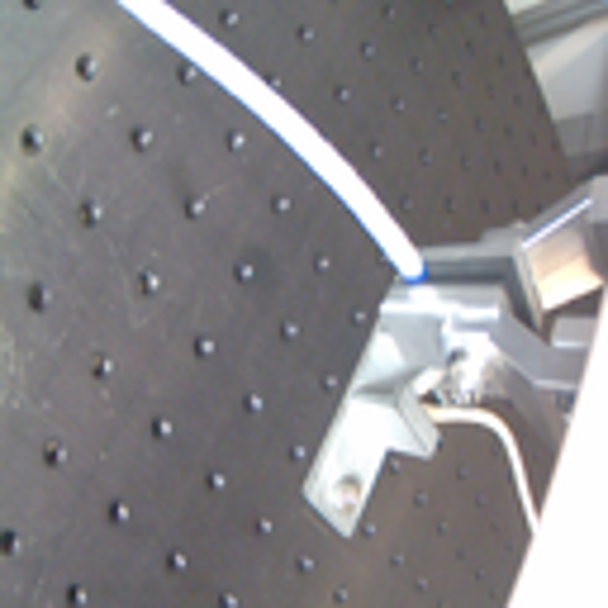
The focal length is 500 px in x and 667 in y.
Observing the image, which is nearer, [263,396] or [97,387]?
[97,387]

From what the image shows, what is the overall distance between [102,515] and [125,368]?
0.035 metres

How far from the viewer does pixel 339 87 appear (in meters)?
0.199

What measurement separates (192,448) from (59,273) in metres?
0.060

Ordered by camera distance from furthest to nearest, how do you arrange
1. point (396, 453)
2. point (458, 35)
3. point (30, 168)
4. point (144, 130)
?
point (458, 35) > point (396, 453) > point (144, 130) > point (30, 168)

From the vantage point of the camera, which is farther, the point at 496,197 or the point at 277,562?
the point at 496,197

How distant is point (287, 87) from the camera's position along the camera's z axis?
18.2 centimetres

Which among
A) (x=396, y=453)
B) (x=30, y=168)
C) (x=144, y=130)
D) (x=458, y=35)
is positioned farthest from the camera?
(x=458, y=35)

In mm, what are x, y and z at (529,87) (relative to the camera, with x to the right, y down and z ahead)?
(154, -108, 300)

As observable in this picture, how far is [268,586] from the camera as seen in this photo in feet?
0.571

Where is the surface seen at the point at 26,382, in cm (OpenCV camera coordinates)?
(-7.7, 1.7, 12.7)

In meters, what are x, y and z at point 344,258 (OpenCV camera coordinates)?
(0.018, -0.013, 0.197)

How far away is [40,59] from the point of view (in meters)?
0.129

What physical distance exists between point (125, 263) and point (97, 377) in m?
0.027

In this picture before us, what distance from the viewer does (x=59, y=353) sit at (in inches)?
5.22

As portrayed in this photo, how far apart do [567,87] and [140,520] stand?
3.785 ft

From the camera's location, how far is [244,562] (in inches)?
6.62

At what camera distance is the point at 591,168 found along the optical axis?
2.407 ft

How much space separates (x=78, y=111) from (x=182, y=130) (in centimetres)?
3.5

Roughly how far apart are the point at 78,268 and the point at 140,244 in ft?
0.066

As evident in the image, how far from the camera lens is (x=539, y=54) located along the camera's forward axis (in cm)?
99.7

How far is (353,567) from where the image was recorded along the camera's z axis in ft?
0.655

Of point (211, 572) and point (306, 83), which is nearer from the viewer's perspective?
point (211, 572)
